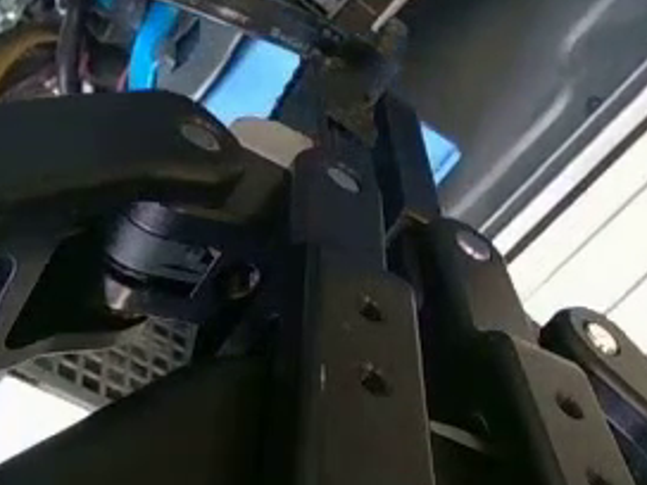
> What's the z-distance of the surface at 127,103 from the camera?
I'd say 10.8cm.
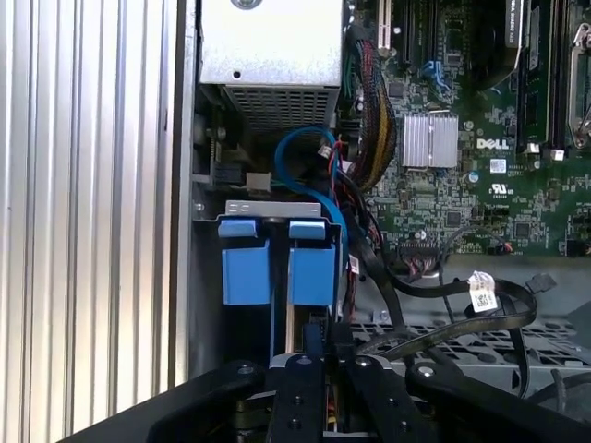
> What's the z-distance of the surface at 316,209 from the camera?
I'd say 16.9cm.
